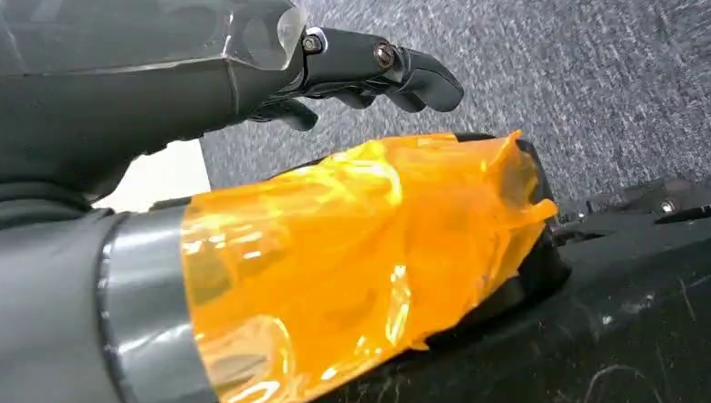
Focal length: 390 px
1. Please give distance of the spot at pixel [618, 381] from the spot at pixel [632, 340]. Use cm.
1.1 cm
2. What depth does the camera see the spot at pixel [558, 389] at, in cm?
8.1 cm
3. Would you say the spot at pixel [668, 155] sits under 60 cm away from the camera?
Yes
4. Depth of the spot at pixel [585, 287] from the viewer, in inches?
3.7 in
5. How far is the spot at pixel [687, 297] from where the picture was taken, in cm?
9.6 cm
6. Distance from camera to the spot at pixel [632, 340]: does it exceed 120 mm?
No
